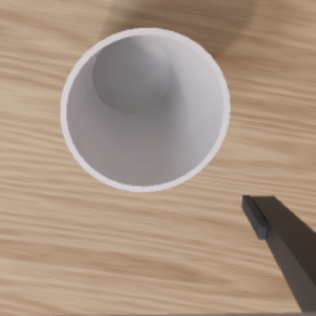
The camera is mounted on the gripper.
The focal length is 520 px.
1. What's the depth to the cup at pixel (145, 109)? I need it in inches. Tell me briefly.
It's 14 inches away.
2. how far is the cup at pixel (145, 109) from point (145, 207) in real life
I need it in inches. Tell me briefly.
It's about 3 inches.
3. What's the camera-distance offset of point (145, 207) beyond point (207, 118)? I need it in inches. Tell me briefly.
Roughly 4 inches.
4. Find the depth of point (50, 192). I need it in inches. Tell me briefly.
That's 14 inches.
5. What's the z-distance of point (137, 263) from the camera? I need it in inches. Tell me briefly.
Estimated at 16 inches.
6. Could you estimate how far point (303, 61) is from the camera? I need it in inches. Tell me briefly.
That's 14 inches.
